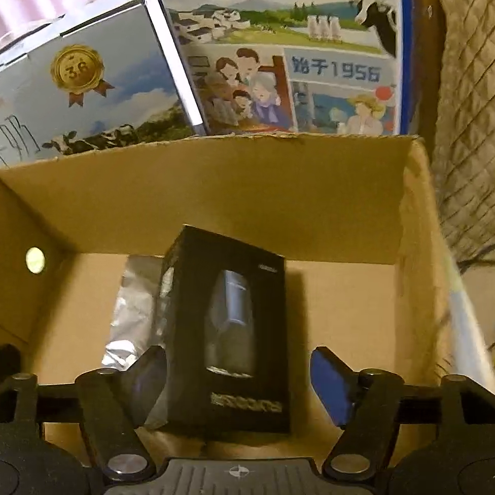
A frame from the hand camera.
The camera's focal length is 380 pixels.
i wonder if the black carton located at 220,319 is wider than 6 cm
Yes.
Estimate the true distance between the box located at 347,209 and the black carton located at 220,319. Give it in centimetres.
Around 11 cm, point to point.
